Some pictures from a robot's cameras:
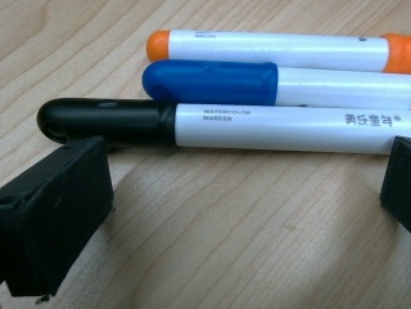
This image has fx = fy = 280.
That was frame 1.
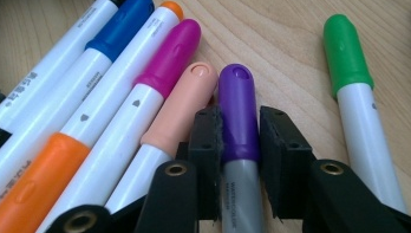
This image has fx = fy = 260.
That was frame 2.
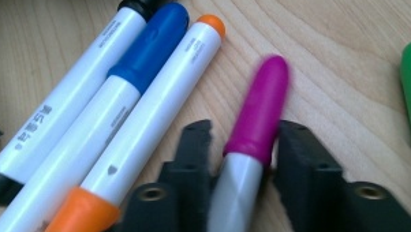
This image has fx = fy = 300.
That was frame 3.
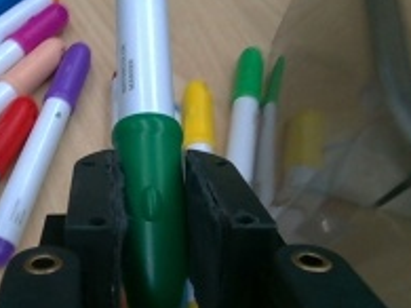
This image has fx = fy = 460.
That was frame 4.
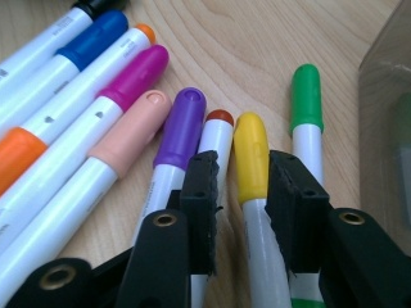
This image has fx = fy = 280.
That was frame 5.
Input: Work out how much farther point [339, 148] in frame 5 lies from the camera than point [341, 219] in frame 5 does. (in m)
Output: 0.089 m farther.
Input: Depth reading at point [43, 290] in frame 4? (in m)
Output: 0.059 m.
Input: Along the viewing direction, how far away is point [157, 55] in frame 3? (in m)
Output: That's 0.120 m.
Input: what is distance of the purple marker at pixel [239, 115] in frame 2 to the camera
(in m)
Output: 0.086 m, roughly.
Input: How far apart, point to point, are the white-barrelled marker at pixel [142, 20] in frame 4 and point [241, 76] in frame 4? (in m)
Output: Close to 0.153 m.
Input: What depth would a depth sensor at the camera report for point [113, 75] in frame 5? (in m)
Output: Depth: 0.143 m.
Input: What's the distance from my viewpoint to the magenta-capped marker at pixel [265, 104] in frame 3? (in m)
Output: 0.093 m or so.
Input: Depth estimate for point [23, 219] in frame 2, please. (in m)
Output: It's about 0.087 m away.
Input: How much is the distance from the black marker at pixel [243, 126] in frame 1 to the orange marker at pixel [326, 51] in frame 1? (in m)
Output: Around 0.044 m, point to point.
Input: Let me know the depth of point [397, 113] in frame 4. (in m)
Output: It's roughly 0.114 m from the lens.
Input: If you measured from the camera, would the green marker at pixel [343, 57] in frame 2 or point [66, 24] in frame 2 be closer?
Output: The green marker at pixel [343, 57] in frame 2 is closer to the camera.
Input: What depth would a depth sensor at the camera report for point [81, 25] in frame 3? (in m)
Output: 0.150 m.
